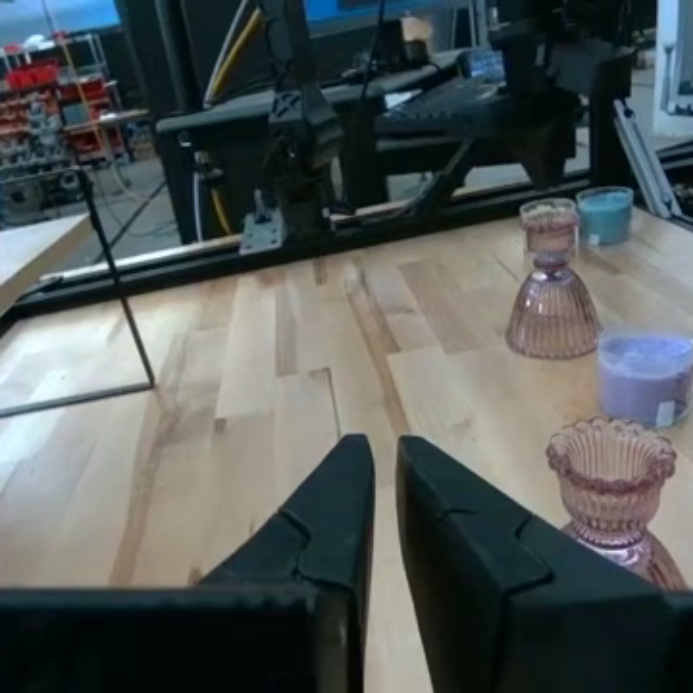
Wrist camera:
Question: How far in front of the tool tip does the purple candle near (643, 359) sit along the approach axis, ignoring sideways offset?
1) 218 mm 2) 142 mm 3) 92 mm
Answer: 1) 218 mm

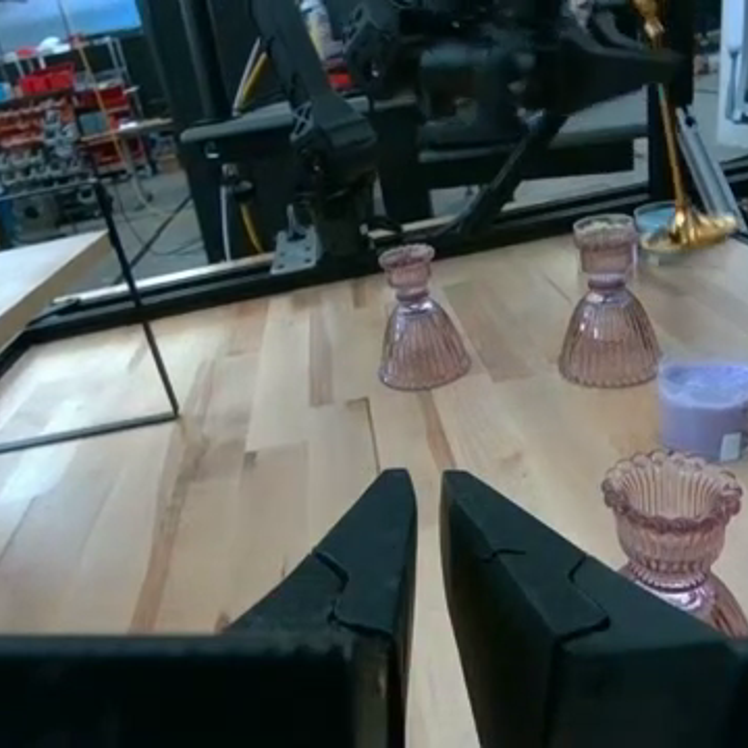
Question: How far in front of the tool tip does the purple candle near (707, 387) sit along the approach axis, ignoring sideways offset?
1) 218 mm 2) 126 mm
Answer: 1) 218 mm

